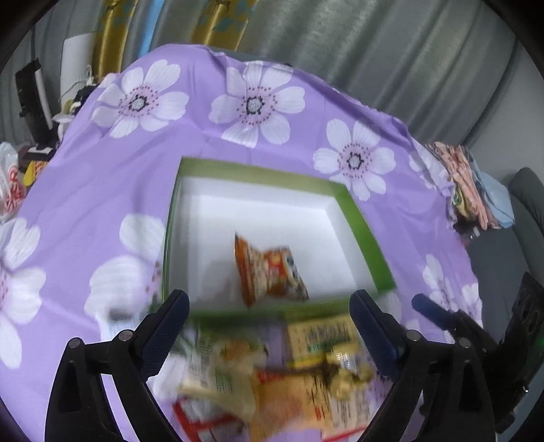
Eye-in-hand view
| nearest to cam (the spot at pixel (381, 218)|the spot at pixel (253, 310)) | The spot at pixel (253, 310) |
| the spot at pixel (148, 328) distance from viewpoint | 2.8 inches |
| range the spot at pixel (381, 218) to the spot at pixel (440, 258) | 12.1 inches |
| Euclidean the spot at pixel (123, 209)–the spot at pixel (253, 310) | 8.6 inches |
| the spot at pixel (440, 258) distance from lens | 19.7 inches |
